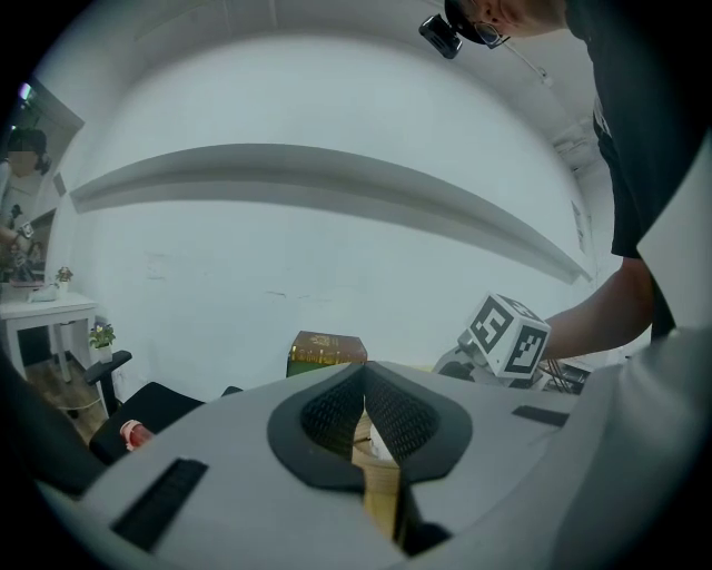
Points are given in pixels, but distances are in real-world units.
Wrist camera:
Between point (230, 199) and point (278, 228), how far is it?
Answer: Roughly 25.7 centimeters in a straight line.
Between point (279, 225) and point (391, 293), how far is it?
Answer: Roughly 51.2 centimeters in a straight line.
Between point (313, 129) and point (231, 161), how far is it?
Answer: Roughly 35.8 centimeters in a straight line.
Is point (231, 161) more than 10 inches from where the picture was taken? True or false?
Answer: true
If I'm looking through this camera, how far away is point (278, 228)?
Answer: Depth: 58.8 centimeters.
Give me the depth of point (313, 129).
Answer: Depth: 45.6 centimeters.
